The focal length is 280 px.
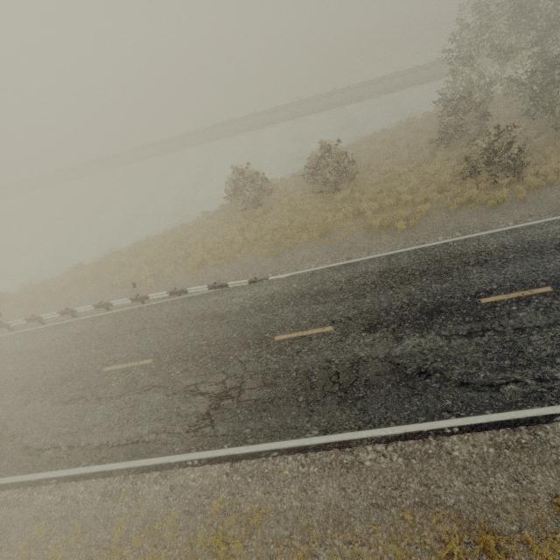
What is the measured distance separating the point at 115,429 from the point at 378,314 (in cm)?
1015

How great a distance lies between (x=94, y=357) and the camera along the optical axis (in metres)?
12.4

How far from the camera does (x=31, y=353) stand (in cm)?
1362

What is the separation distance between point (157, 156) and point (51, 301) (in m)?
26.9

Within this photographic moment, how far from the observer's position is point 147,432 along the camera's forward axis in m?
9.33

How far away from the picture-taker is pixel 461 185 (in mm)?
15562

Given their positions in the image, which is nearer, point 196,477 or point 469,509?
point 469,509

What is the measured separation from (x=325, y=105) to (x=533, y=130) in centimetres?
2266

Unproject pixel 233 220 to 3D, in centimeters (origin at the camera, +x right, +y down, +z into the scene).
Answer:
(-304, -384, 1820)

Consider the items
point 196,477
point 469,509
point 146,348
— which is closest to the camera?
point 469,509

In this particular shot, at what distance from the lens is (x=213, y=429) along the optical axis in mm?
8883

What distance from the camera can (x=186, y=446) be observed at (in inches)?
344

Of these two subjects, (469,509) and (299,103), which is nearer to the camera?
(469,509)

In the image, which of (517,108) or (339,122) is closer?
(517,108)

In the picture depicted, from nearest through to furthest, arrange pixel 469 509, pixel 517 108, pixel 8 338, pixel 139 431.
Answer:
pixel 469 509 → pixel 139 431 → pixel 8 338 → pixel 517 108

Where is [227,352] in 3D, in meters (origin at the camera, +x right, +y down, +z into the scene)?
(-2.04, 2.79, 10.80)

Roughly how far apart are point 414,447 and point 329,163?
14.6 m

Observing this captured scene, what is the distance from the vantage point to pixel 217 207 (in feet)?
70.9
